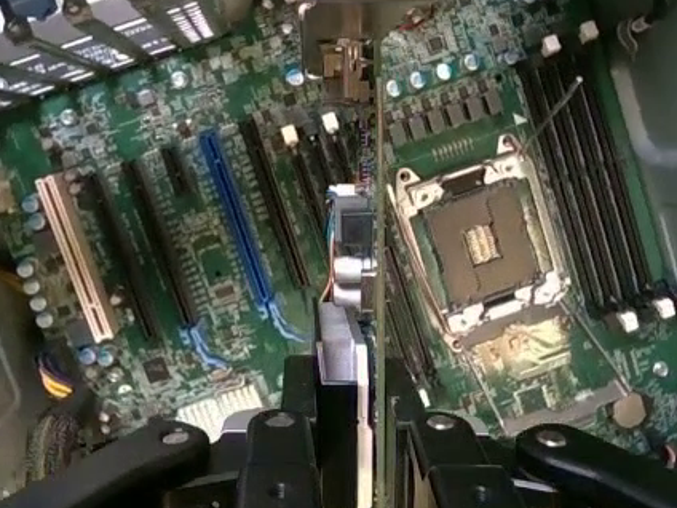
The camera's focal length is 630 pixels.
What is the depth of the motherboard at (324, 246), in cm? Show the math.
Physical span ≈ 31.4 cm
Edge pixels: (39, 331), (627, 156)
Apparent span = sqrt((627 - 39)^2 + (331 - 156)^2) = 613 px
Distance from the camera = focal length * physical span / apparent span = 630 * 31.4 / 613 = 32.3 cm
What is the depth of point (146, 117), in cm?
31.3
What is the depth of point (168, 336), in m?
0.321
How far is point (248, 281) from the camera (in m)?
0.320
